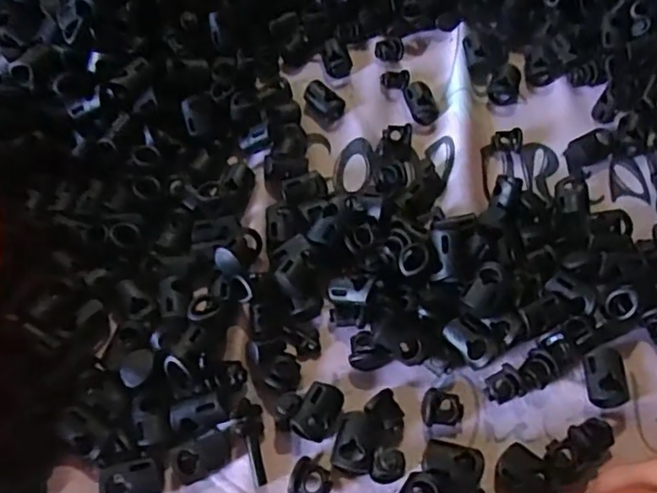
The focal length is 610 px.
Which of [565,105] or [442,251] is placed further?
[565,105]

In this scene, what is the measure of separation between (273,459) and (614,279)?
0.152m

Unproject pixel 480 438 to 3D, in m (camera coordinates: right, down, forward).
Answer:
(0.055, 0.069, 0.221)

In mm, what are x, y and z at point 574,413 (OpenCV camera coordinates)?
(91, 61, 225)

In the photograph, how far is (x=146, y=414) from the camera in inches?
8.57

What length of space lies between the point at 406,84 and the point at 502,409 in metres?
0.164

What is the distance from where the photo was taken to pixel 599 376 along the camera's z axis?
0.221 meters

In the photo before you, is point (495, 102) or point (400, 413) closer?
point (400, 413)

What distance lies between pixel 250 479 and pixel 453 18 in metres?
0.255

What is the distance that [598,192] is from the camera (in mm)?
278

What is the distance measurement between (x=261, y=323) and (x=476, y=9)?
0.213 metres

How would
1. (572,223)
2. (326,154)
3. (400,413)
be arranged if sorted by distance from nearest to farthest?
(400,413) → (572,223) → (326,154)

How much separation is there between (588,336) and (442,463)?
0.075m

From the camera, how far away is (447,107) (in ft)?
0.979

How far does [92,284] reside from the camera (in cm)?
23.9

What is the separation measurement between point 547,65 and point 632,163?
0.066 meters

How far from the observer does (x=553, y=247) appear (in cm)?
24.9

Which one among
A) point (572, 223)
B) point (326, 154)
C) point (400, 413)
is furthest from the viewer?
point (326, 154)

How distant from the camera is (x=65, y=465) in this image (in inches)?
8.46

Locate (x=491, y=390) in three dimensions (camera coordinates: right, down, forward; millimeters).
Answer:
(59, 52, 223)

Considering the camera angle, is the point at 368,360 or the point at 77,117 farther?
the point at 77,117

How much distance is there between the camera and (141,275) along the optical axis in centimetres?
24.3

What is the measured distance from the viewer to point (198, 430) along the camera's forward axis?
214 mm
